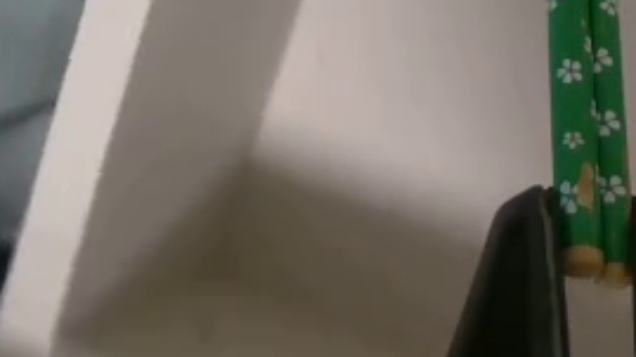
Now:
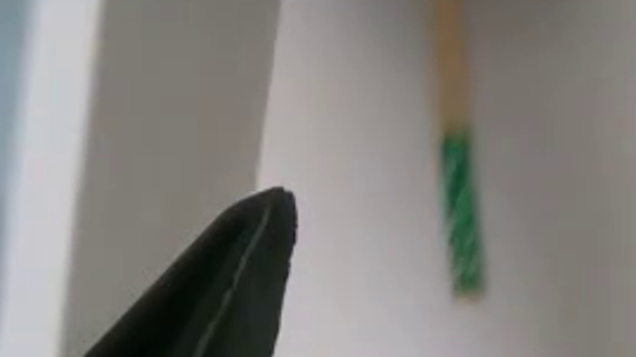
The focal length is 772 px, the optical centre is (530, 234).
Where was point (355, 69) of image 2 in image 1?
out of view
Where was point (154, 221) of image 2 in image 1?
out of view
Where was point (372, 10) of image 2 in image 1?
out of view
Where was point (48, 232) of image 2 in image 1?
out of view
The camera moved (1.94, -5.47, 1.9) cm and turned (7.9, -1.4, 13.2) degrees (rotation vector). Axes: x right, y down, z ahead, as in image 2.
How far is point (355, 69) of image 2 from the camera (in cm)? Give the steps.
Match in image 1: out of view, so can't triangulate
Estimated depth: about 34.9 cm
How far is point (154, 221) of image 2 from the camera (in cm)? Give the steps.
Match in image 1: out of view, so can't triangulate
Estimated depth: about 27.0 cm
